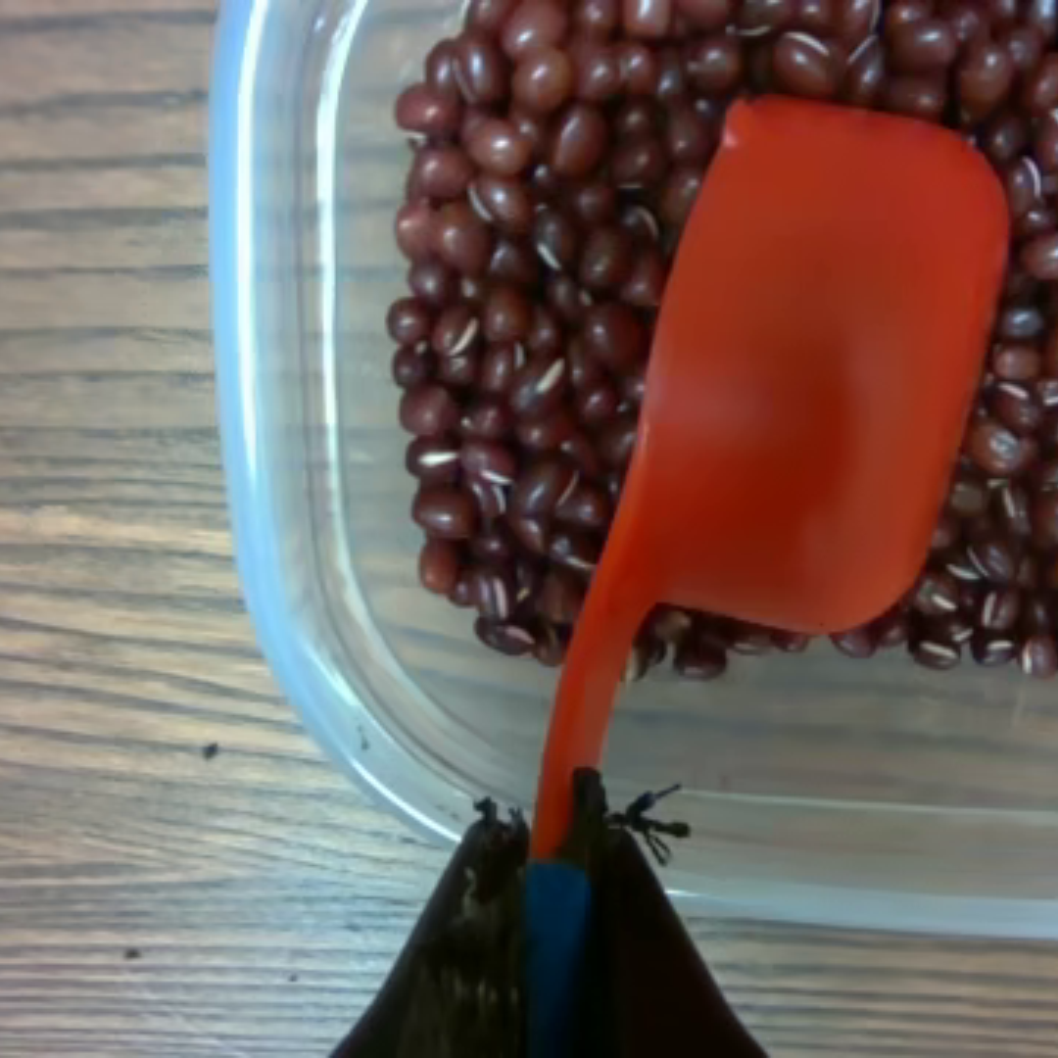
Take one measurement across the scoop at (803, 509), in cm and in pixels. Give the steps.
Real span ≈ 3.6 cm
Edge pixels: (634, 463), (926, 543)
Span in pixels = sqrt((926 - 634)^2 + (543 - 463)^2) = 303 px
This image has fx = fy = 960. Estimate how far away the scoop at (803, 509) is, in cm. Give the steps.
Depth = focal length * real span / span in pixels = 960 * 3.6 / 303 = 11.4 cm
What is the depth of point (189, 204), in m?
0.157
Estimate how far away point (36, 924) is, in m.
0.194
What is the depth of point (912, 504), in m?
0.109
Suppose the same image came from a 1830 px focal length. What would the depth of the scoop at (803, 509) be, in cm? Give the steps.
Depth = focal length * real span / span in pixels = 1830 * 3.6 / 303 = 21.7 cm
